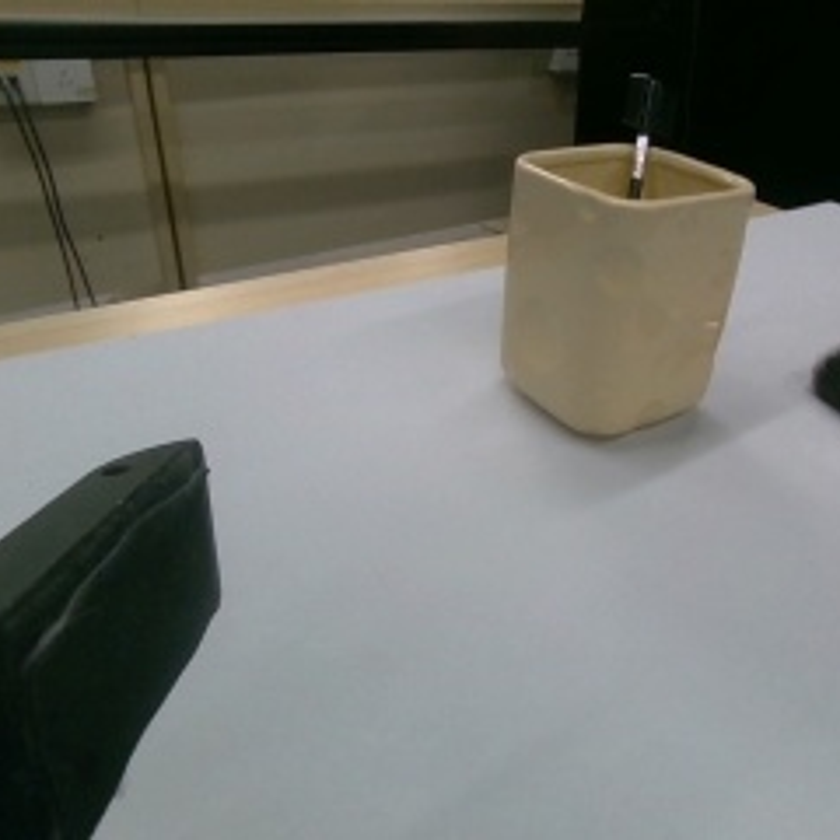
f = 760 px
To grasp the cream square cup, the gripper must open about 9.5 cm.
